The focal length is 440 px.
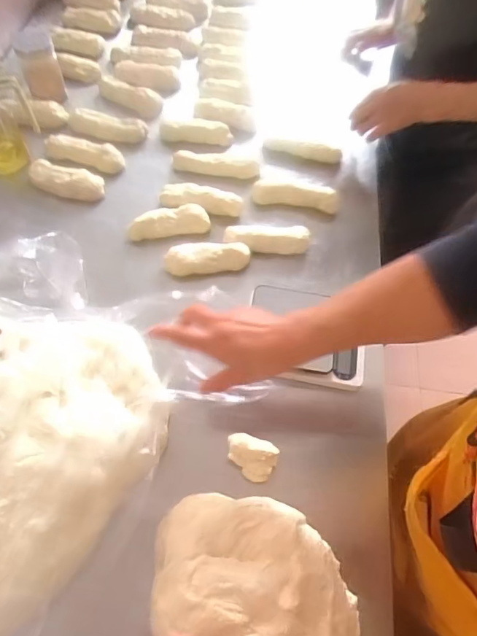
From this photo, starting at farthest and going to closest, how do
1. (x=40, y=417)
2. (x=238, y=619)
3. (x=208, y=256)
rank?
(x=208, y=256), (x=40, y=417), (x=238, y=619)

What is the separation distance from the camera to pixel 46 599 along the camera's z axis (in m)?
0.432

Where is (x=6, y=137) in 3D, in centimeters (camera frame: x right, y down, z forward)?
(-40.6, -31.6, 77.6)

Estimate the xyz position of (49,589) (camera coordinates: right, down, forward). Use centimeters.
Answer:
(-18.6, 26.9, 43.8)

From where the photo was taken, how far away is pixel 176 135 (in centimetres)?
83.8

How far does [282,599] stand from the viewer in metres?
0.434

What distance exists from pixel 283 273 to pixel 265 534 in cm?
40.4

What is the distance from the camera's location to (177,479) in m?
0.613

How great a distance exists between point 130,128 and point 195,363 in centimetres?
50.9

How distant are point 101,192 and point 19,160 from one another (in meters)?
0.169

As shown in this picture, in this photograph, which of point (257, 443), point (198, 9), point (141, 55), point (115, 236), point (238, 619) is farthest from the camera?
point (198, 9)

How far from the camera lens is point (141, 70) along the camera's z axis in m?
0.927

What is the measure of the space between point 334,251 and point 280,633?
1.881 ft

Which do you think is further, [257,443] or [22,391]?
[257,443]

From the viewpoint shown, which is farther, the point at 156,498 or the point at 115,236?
the point at 115,236

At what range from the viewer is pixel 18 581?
16.96 inches

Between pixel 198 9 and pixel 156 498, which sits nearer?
pixel 156 498

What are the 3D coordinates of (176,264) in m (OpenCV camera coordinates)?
(-0.095, -0.083, 0.684)

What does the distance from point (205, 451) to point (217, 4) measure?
1061mm

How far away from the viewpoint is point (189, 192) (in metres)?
0.746

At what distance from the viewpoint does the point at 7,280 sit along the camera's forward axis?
2.101 feet

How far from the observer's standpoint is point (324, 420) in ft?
2.362

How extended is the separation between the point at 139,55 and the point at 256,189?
459mm
